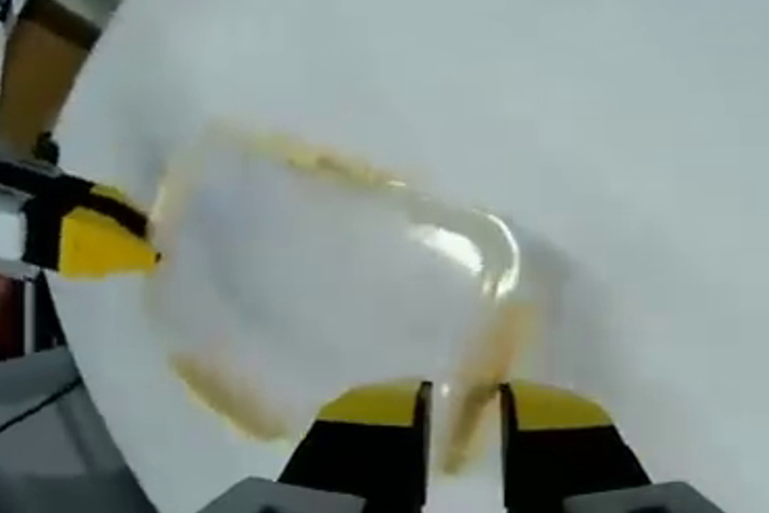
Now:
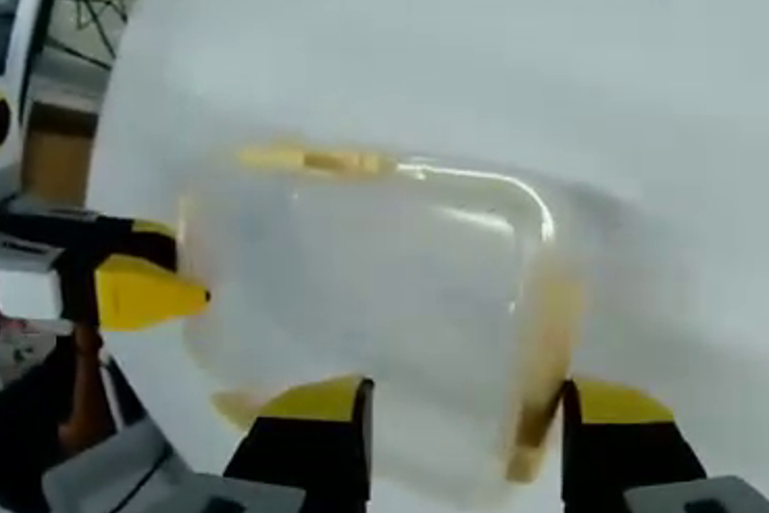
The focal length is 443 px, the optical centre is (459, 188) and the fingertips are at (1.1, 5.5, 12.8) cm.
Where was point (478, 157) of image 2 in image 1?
[459, 192]
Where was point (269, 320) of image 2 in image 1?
[228, 289]
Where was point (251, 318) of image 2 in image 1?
[205, 286]
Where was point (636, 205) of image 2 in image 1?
[591, 272]
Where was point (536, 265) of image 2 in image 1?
[496, 300]
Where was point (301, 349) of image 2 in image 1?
[252, 324]
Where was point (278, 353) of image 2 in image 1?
[228, 324]
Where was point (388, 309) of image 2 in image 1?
[346, 304]
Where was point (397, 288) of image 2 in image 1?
[357, 287]
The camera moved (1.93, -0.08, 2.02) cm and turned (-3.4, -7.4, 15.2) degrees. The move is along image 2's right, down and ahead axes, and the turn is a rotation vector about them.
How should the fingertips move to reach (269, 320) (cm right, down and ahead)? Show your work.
In image 1: (228, 289)
Lens distortion: too large to triangulate
Depth by eye: about 23.4 cm
Right of the camera: about -11.1 cm
Down from the camera: about 7.7 cm
From the fingertips = (right, down, depth) - fingertips = (-11.1, 7.7, 23.4) - (1.1, 5.5, 12.8) = (-12.2, 2.2, 10.6) cm
Would the fingertips close on that exact spot? no
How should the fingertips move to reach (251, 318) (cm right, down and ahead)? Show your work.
In image 1: (205, 286)
Lens distortion: too large to triangulate
Depth by eye: about 24.4 cm
Right of the camera: about -12.9 cm
Down from the camera: about 8.0 cm
From the fingertips = (right, down, depth) - fingertips = (-12.9, 8.0, 24.4) - (1.1, 5.5, 12.8) = (-14.0, 2.5, 11.6) cm
Would the fingertips close on that exact spot? no
